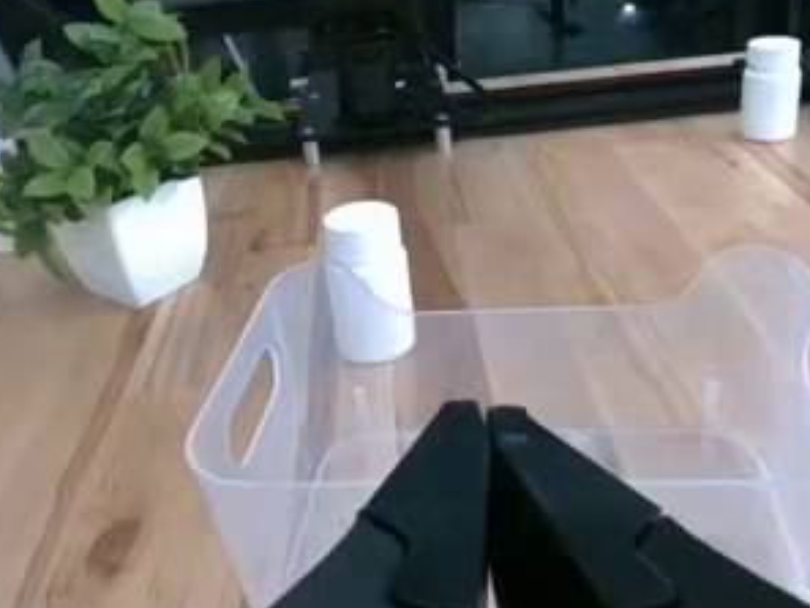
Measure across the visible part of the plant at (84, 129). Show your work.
True size ≈ 9.2 cm
Endpoints: (19, 62), (149, 195)
Size in pixels = √((149 - 19)² + (195 - 62)²) = 186 px
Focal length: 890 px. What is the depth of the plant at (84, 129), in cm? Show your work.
Depth = focal length · true size / size in pixels = 890 · 9.2 / 186 = 44.0 cm
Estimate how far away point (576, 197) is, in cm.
60.1
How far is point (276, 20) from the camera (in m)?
1.196
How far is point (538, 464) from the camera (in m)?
0.086
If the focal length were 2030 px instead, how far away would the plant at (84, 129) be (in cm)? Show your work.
Depth = focal length · true size / size in pixels = 2030 · 9.2 / 186 = 100.4 cm
